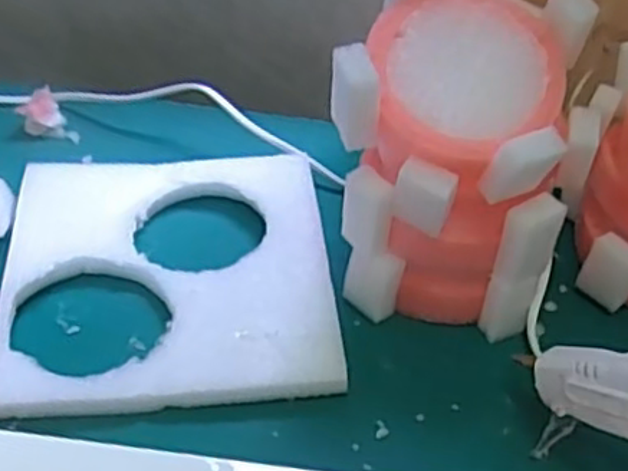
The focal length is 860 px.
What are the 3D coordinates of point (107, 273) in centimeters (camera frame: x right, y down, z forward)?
(-11.5, 2.1, 48.6)

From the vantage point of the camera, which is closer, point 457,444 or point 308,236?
point 457,444

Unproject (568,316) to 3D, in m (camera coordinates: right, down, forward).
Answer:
(0.148, 0.047, 0.491)

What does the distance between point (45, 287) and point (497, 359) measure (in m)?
0.250

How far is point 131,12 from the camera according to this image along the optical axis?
0.732 m

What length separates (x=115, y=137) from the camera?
0.594 metres

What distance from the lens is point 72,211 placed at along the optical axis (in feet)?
1.676

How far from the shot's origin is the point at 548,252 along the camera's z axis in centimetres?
44.0

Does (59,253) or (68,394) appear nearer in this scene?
(68,394)

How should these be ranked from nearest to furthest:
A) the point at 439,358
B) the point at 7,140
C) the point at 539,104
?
the point at 539,104, the point at 439,358, the point at 7,140

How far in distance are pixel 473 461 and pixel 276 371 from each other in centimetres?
10.8

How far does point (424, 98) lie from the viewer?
408 millimetres

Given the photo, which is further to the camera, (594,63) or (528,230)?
(594,63)

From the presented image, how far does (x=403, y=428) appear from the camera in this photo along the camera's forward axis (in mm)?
430

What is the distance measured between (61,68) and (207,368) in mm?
426

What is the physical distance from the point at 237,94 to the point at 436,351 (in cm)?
38.2

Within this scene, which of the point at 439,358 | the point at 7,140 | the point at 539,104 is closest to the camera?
the point at 539,104

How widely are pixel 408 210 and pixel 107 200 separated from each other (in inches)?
7.85

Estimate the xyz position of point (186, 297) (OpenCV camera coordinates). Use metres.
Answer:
(-0.069, 0.034, 0.467)

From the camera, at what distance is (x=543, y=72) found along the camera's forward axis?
41.9 cm

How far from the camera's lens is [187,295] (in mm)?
469

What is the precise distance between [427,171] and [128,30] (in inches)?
16.88

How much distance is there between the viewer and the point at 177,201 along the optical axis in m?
0.529
